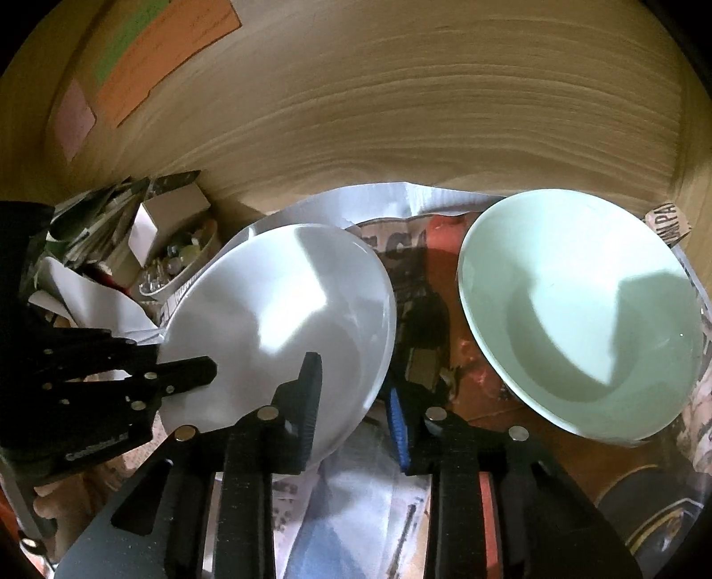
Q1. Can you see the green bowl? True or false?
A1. True

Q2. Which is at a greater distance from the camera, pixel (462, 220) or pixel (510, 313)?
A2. Of pixel (462, 220) and pixel (510, 313), the one with the larger depth is pixel (462, 220).

